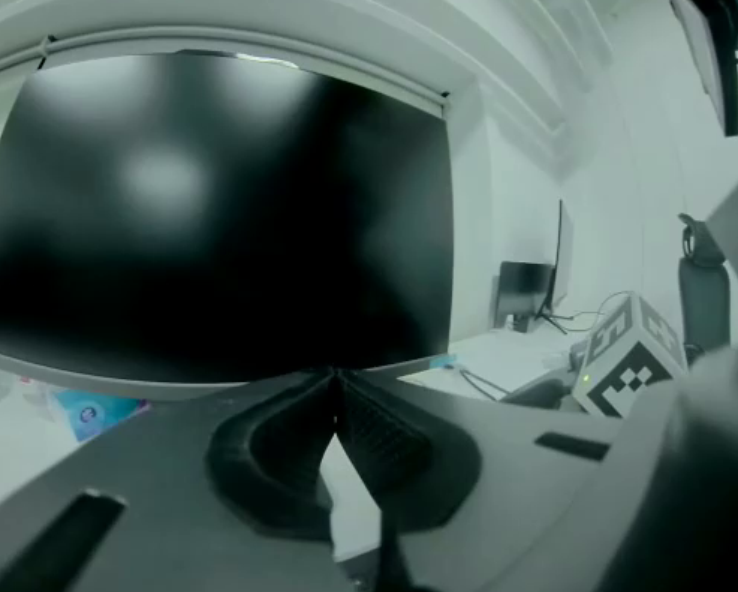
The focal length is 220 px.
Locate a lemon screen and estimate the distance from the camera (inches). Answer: Not in the image
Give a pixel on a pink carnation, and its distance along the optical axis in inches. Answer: Can't see any pink carnation
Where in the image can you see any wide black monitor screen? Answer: column 214, row 213
